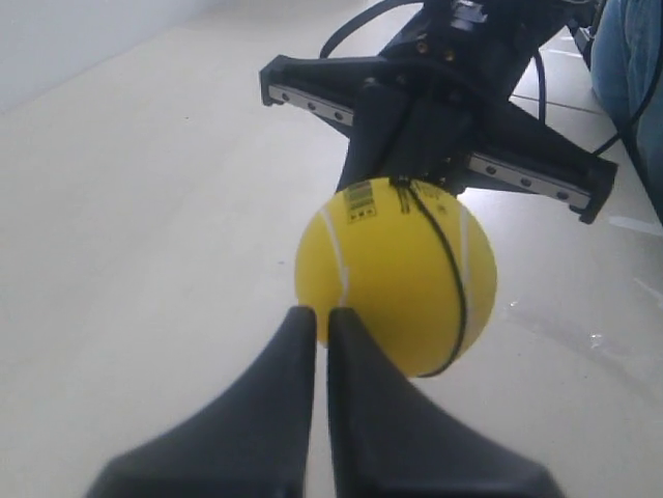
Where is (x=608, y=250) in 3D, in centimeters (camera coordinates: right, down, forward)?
(25.2, 2.2, 46.6)

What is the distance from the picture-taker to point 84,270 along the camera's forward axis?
0.387 m

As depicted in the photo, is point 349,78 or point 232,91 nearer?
point 349,78

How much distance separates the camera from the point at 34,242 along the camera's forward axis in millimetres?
406

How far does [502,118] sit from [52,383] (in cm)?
29.3

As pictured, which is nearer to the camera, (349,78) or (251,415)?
(251,415)

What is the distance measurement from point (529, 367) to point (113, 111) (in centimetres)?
50.8

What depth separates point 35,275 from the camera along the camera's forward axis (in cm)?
37.8

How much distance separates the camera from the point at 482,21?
0.745 feet

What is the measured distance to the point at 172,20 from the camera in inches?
32.17

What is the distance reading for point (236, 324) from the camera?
0.359 metres

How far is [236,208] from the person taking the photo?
0.467m

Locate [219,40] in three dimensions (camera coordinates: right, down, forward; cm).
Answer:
(-17.4, -29.1, 80.9)

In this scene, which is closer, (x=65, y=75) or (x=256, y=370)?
(x=256, y=370)

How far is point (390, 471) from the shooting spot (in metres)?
0.051

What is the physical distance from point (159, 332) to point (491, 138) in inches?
9.90

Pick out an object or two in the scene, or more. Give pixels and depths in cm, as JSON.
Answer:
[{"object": "ball", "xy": [399, 274], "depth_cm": 13.7}]

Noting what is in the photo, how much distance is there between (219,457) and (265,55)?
77.9 centimetres
